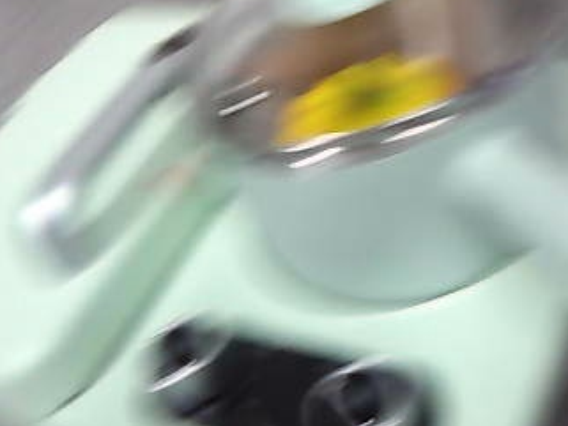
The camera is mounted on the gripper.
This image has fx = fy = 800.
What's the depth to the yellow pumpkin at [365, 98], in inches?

approximately 13.6 in

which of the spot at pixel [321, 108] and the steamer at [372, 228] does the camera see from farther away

the spot at pixel [321, 108]

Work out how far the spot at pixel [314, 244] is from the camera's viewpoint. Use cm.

approximately 31.8 cm

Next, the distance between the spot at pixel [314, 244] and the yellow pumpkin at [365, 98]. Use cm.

approximately 7.2 cm

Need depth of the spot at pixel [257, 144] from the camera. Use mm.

approximately 292 mm

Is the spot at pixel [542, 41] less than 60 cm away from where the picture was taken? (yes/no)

yes

